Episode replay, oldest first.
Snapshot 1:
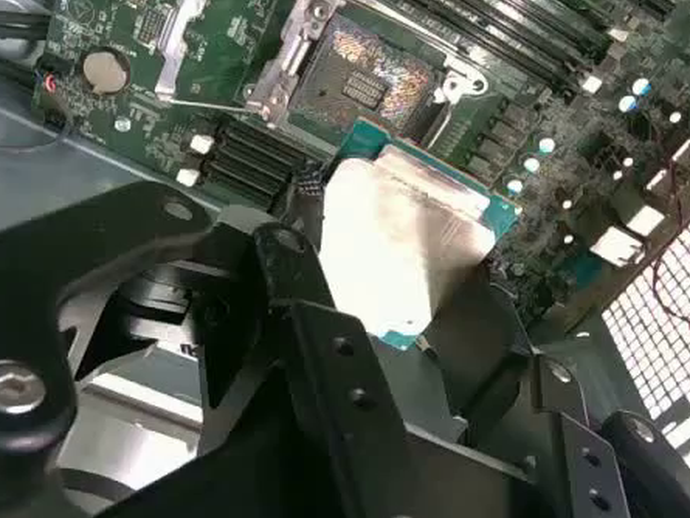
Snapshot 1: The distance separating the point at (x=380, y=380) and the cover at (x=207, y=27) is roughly 9.8in.
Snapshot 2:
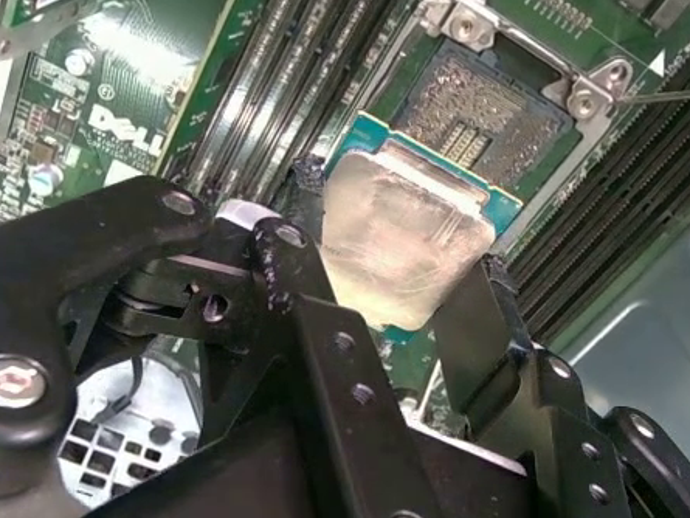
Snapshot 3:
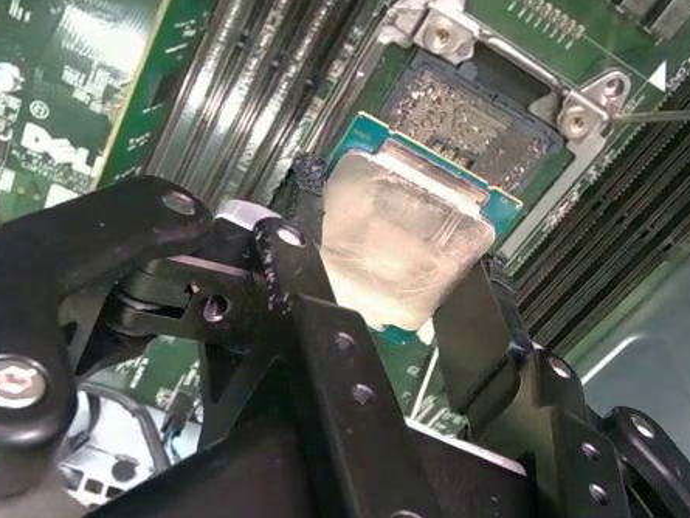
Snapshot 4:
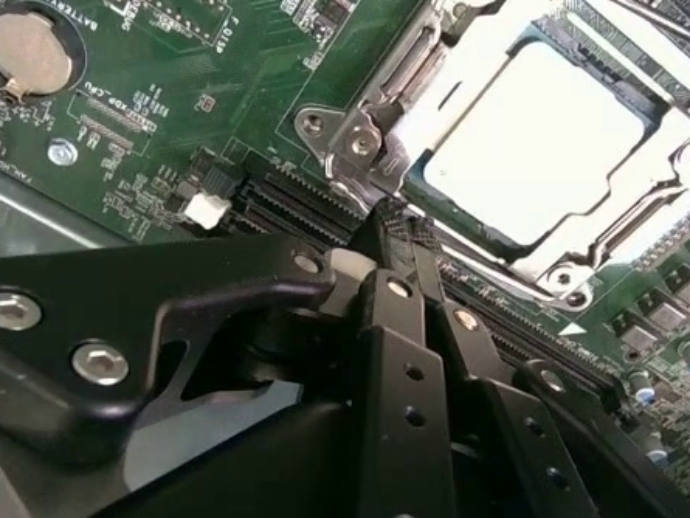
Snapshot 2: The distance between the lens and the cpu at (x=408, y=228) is 5.7in.
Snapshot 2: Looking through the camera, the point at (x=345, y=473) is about 2.6in away.
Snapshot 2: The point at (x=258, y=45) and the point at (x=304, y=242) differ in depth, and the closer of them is the point at (x=304, y=242).
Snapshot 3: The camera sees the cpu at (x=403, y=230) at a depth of 5.7in.
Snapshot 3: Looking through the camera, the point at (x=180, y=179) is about 7.3in away.
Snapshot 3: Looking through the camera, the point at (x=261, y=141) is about 7.1in away.
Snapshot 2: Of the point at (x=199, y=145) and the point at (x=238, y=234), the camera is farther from the point at (x=199, y=145).
